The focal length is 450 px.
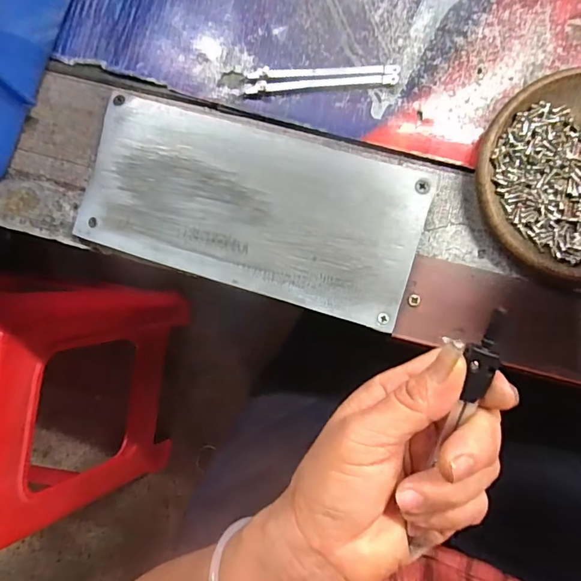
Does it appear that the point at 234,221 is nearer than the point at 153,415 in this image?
Yes

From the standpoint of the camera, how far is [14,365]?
0.472m

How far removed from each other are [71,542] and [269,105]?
969 mm

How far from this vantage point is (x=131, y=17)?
0.285m

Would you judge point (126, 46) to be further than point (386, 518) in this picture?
Yes

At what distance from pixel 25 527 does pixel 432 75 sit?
0.614 metres

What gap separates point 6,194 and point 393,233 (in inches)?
9.44

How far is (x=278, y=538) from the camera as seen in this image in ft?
0.691

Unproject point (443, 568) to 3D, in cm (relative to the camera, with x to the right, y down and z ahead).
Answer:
(9.8, 17.8, 28.5)

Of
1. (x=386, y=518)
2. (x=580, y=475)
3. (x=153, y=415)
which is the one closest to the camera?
(x=386, y=518)

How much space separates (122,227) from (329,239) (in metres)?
0.123

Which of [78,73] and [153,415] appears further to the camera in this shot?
[153,415]

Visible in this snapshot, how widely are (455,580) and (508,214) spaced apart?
22.7 centimetres

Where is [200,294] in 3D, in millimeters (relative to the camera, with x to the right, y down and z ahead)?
(-175, 8, 863)

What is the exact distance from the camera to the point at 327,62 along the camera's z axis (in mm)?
274

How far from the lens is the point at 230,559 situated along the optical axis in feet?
0.769

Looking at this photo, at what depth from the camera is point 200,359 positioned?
2.884ft

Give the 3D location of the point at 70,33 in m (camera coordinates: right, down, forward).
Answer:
(-0.140, -0.164, 0.285)

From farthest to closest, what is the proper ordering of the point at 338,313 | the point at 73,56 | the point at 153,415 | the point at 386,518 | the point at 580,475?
the point at 153,415, the point at 580,475, the point at 73,56, the point at 338,313, the point at 386,518

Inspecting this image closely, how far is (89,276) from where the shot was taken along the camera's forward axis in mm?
917

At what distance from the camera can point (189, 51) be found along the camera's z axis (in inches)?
10.98

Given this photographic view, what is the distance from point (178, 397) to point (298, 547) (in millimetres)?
756

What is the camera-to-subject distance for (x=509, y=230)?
0.246 m
